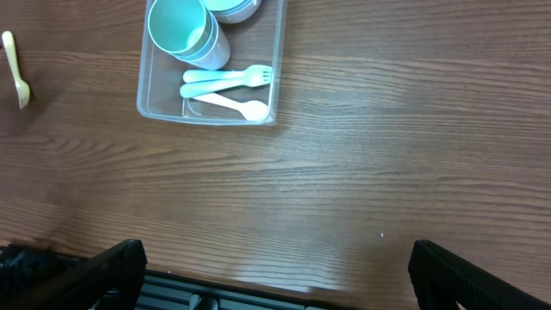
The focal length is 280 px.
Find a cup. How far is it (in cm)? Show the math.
Pixel: (186, 34)
Edges: (150, 34), (224, 34)
Size in the image = 224 - 150 = 74 px
Physical size ≈ 9.5 cm
Depth = focal length × physical size / size in the image = 280 × 9.5 / 74 = 35.9 cm
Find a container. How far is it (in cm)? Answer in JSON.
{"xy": [255, 35], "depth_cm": 44.6}
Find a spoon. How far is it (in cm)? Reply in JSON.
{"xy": [253, 108], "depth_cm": 42.7}
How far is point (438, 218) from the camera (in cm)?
38.5
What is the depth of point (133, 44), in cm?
48.8
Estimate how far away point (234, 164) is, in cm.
44.4
